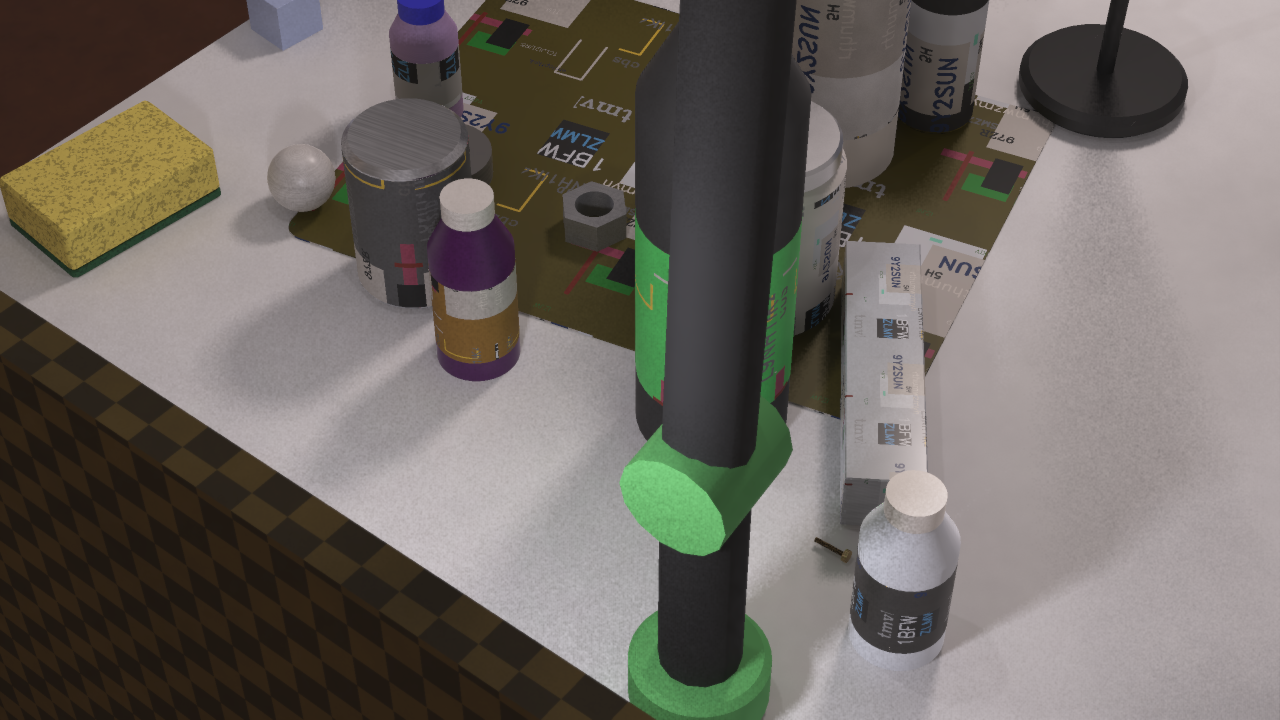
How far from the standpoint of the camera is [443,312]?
3.862 ft

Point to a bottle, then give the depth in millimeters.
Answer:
(426, 54), 1325 millimeters

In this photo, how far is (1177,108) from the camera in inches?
53.83

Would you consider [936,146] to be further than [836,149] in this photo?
Yes

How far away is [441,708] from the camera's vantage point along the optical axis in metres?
0.610

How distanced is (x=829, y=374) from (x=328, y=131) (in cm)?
39.3

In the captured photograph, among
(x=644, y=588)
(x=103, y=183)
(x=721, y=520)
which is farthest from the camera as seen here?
(x=103, y=183)

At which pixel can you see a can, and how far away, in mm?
(400, 192), 1178 mm

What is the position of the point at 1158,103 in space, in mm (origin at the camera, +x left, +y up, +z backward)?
(-344, 170, -1362)

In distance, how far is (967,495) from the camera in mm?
1147

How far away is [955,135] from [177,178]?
508mm

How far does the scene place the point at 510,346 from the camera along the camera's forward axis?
3.946 ft

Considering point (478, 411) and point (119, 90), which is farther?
point (119, 90)

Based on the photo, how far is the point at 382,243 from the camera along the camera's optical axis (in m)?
1.210

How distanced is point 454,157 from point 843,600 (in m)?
0.338

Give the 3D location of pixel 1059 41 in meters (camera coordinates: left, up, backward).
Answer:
(-0.288, 0.219, -1.410)

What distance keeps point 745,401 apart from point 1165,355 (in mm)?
442

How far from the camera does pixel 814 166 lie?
1.146 meters

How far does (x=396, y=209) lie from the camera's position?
118.7 cm
